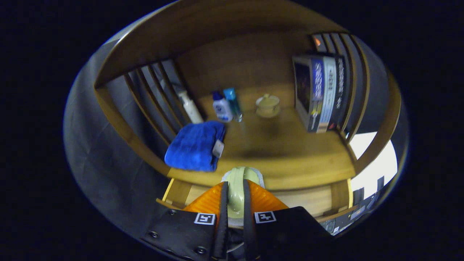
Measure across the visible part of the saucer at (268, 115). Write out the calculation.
Real size ~ 9.2 cm
Opposite edges: (256, 114), (280, 111)
Size in pixels = sqrt((280 - 256)**2 + (114 - 111)**2) = 24 px
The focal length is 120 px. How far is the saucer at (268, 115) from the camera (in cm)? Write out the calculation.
Depth = focal length * real size / size in pixels = 120 * 9.2 / 24 = 46.0 cm
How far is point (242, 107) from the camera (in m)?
0.475
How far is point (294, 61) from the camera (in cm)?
27.9
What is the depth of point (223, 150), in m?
0.343
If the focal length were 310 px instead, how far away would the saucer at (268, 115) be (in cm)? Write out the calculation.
Depth = focal length * real size / size in pixels = 310 * 9.2 / 24 = 118.8 cm
